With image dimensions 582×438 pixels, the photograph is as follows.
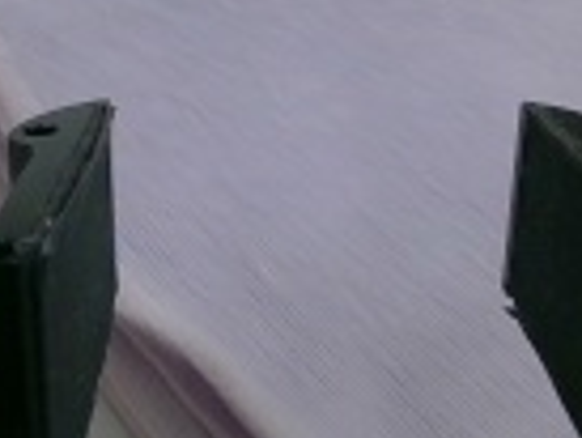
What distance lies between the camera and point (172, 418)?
134mm

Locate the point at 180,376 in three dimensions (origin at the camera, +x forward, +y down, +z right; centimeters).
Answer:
(12.4, 2.1, -1.5)

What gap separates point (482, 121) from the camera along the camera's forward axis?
0.666 ft

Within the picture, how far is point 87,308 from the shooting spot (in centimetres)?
8.5

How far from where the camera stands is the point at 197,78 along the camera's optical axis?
180mm

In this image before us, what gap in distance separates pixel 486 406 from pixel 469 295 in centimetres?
2.4

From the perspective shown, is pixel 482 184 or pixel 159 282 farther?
pixel 482 184

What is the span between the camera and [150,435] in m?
0.135

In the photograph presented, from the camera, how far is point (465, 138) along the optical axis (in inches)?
7.80

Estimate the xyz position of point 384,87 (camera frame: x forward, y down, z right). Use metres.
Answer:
(0.198, -0.028, 0.020)

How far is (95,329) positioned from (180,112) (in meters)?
0.092

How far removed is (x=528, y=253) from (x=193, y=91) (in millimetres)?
91

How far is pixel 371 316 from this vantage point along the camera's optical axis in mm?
164

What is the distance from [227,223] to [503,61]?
0.288ft

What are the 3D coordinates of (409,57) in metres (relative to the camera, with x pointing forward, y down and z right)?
(0.206, -0.036, 0.026)

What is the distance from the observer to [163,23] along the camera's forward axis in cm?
18.2

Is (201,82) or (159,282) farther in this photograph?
(201,82)

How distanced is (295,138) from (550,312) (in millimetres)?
91

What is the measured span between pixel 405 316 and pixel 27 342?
0.103m

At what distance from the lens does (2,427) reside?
0.073 meters
